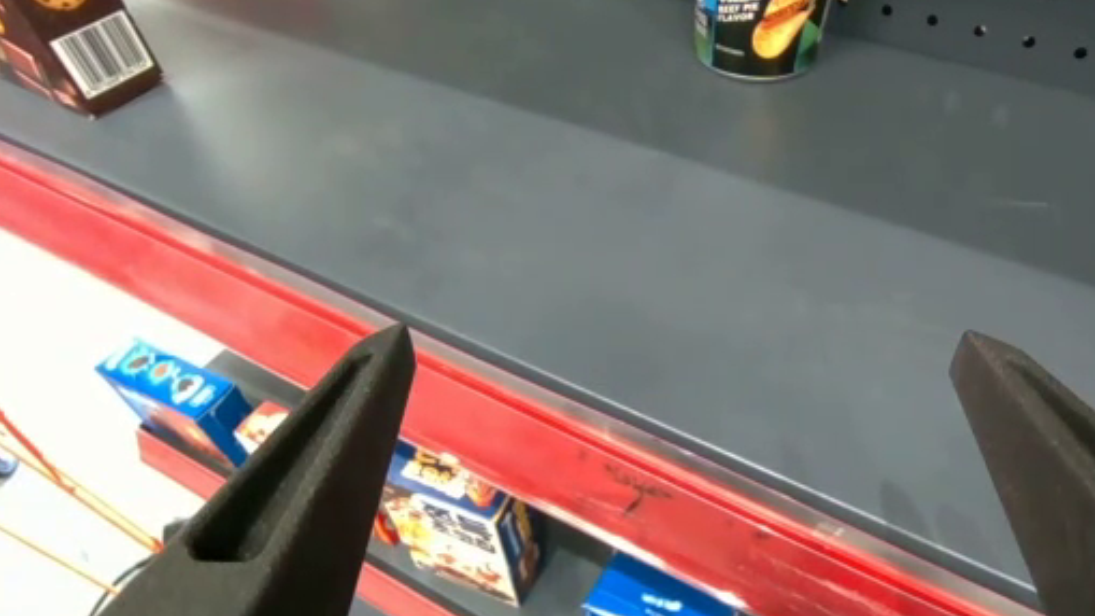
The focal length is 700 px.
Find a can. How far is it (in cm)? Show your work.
Position in the image: (758, 20)
Endpoints: (695, 32), (820, 32)
Size in pixels = 820 - 695 = 125 px
Physical size ≈ 7.0 cm
Depth = focal length × physical size / size in pixels = 700 × 7.0 / 125 = 39.2 cm
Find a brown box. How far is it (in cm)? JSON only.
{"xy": [50, 35], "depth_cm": 33.2}
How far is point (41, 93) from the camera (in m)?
0.372
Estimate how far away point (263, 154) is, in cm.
35.1
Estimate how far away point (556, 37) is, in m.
0.424
